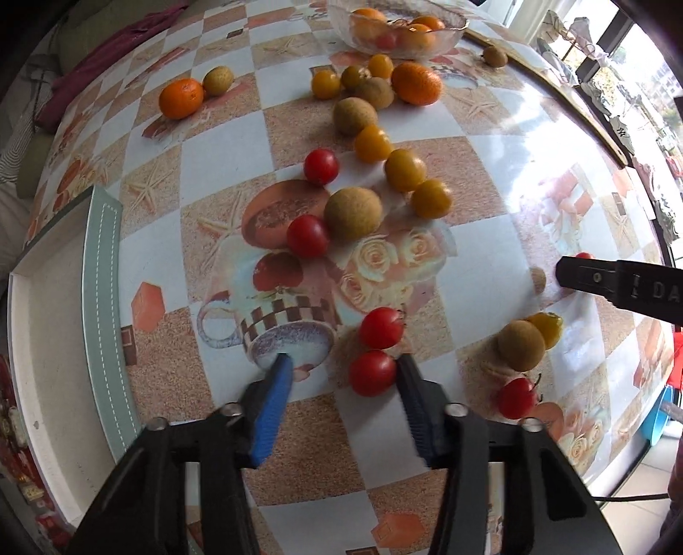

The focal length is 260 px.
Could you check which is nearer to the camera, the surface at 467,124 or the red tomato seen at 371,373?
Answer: The red tomato seen at 371,373.
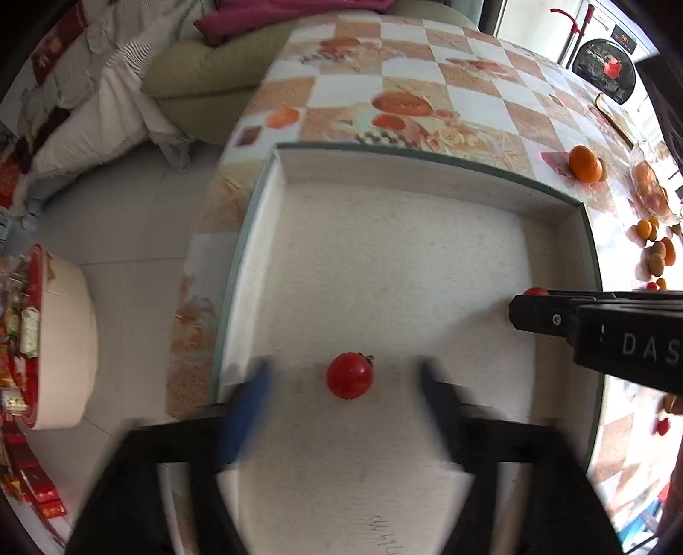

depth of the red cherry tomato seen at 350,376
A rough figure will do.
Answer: 11 cm.
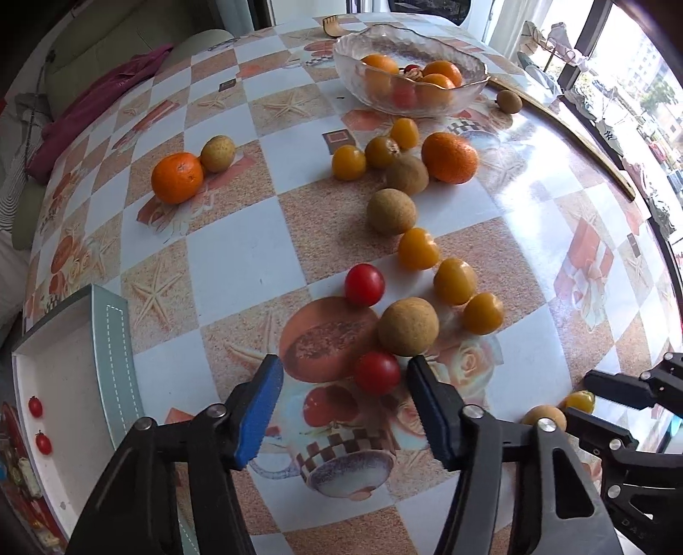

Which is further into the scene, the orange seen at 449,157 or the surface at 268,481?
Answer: The orange seen at 449,157.
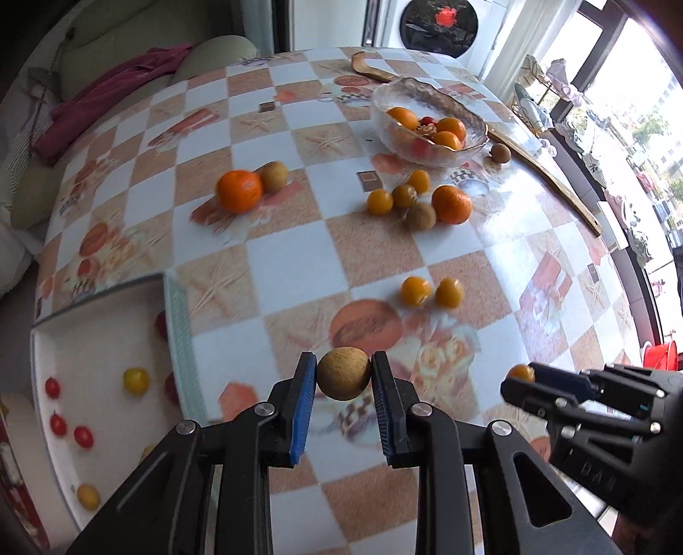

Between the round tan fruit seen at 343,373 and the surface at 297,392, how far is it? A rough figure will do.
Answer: 3 cm.
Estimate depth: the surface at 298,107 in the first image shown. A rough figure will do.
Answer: 15 cm.
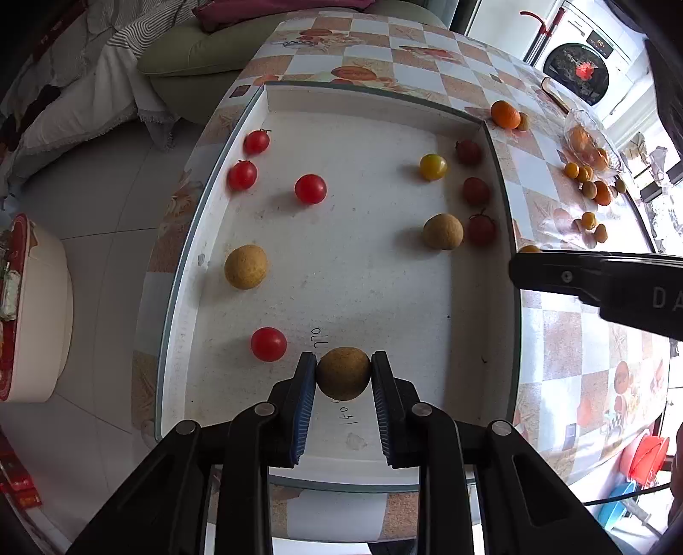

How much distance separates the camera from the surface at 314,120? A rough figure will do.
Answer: 21 cm.
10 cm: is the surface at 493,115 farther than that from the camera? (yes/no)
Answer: Yes.
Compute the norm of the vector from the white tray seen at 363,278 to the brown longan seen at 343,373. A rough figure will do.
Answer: 8 cm.
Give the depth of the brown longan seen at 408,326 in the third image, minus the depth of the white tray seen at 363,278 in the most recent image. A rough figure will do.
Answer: -6 cm.
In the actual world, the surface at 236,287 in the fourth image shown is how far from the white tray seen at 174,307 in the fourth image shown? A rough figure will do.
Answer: 5 cm.
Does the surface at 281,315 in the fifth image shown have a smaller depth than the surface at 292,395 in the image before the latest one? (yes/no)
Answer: No.
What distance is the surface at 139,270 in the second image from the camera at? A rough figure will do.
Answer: 80 cm.
